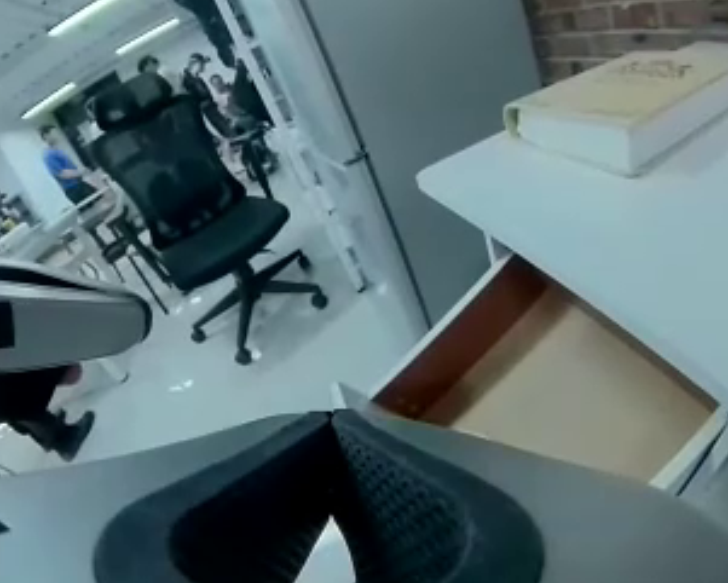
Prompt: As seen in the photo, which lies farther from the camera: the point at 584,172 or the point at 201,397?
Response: The point at 201,397

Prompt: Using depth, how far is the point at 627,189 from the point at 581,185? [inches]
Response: Approximately 1.5 in

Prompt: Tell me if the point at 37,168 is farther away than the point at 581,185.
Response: Yes

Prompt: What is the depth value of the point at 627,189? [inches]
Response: Approximately 9.5 in

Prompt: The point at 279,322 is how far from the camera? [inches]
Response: Approximately 60.8 in

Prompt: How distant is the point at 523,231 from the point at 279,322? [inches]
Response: Approximately 54.4 in

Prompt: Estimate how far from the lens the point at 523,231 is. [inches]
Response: Approximately 10.3 in

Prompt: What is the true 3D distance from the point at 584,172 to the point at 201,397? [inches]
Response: Approximately 57.3 in

